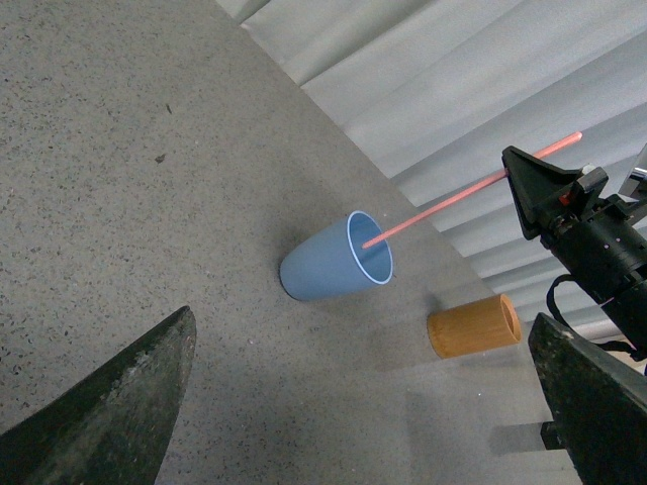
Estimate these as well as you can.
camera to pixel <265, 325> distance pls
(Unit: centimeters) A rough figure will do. roughly 39 centimeters
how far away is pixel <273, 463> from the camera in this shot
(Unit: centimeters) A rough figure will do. roughly 34 centimeters
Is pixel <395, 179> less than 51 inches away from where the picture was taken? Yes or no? yes
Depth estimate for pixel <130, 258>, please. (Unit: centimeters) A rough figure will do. roughly 31 centimeters
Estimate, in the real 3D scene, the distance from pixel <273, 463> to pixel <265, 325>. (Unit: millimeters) roughly 120 millimeters
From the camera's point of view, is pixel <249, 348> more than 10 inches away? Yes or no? yes
